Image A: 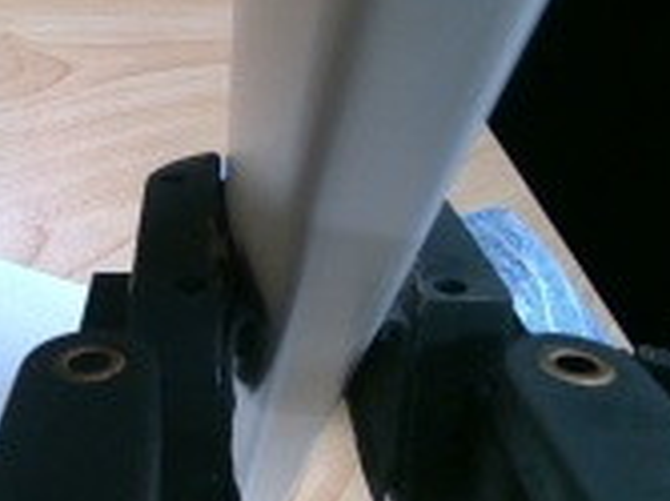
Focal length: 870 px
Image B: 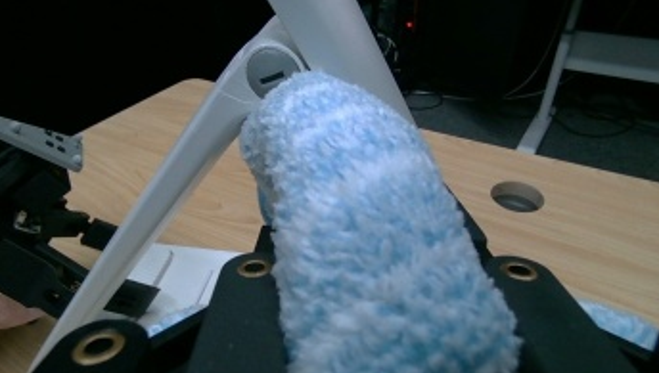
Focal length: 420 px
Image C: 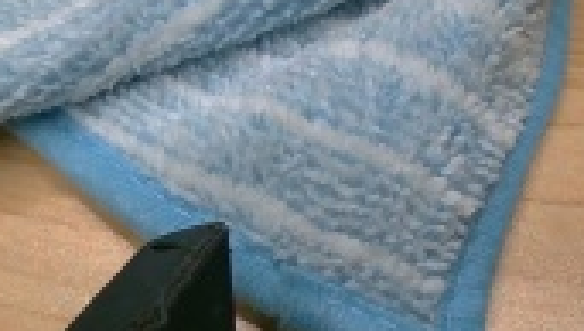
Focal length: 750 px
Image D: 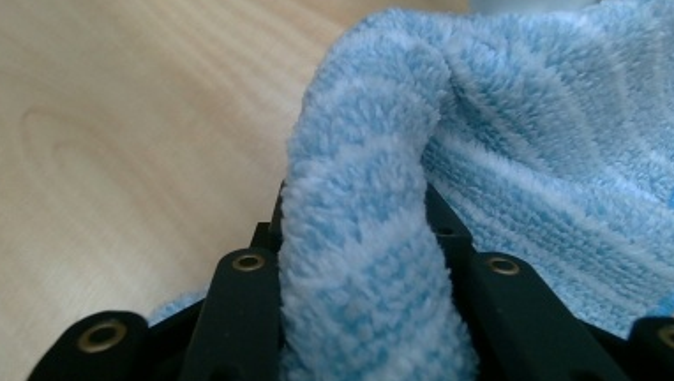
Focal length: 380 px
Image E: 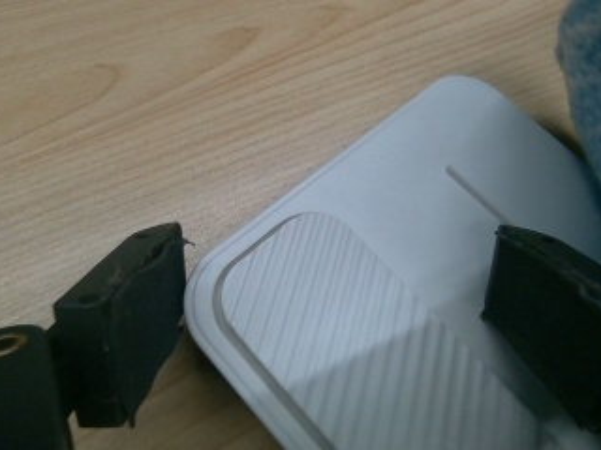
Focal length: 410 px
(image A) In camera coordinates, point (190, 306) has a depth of 3.2 inches.
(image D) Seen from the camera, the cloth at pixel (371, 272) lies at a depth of 2.7 inches.
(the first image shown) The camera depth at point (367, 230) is 2.8 inches.
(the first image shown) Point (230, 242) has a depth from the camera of 3.7 inches.
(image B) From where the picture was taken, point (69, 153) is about 10.0 inches away.
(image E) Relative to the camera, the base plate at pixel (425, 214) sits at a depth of 4.0 inches.
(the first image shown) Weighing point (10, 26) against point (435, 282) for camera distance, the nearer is point (435, 282).
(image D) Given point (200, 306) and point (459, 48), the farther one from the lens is point (459, 48).
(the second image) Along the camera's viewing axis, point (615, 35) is 65.7 inches out.
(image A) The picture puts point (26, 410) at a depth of 2.5 inches.
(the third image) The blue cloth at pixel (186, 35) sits 5.2 inches from the camera.
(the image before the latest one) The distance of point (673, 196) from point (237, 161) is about 5.6 inches.
